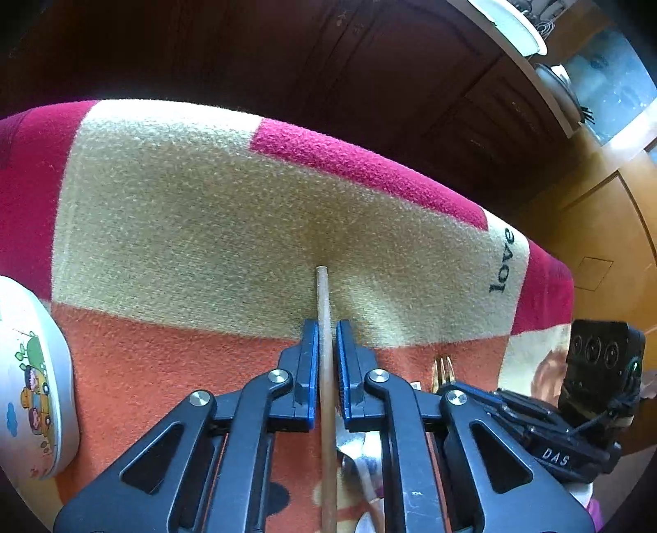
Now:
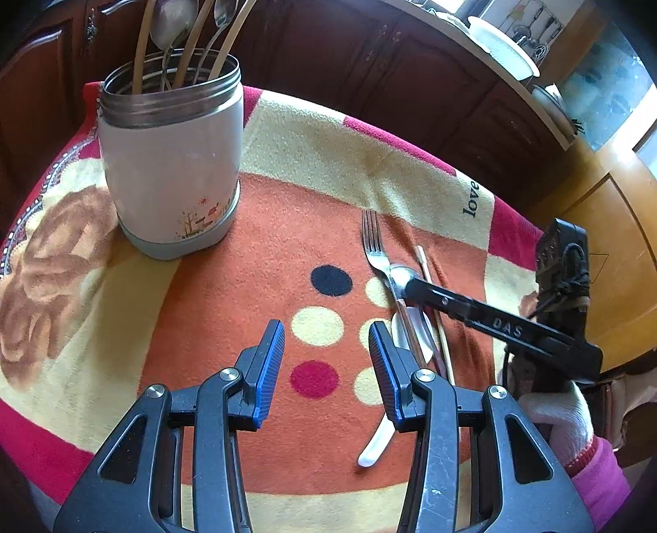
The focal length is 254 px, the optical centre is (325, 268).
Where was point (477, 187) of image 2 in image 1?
[512, 239]
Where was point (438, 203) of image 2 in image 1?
[455, 291]
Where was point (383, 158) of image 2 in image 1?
[351, 223]
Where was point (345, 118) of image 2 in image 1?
[259, 129]
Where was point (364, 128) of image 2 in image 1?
[306, 150]
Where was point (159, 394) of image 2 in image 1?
on the gripper
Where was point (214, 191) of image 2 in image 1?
out of view
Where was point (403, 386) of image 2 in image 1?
on the gripper
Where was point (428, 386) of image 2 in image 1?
on the gripper
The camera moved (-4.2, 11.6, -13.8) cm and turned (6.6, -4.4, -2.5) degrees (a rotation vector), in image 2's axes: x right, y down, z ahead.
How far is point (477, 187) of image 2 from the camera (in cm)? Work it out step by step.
Same point in image 1: (512, 239)
Lens distortion: too large to triangulate
Depth: about 29.9 cm
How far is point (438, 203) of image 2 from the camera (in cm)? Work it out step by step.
Same point in image 1: (455, 291)
Lens distortion: too large to triangulate
Depth: about 28.2 cm
